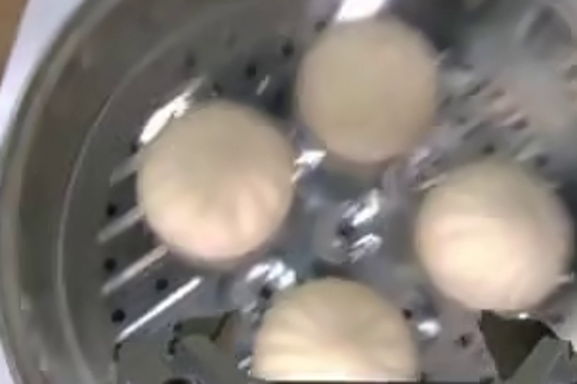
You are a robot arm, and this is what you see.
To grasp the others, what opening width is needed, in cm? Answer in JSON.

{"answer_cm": 7.2}

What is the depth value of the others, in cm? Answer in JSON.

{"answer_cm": 30.8}

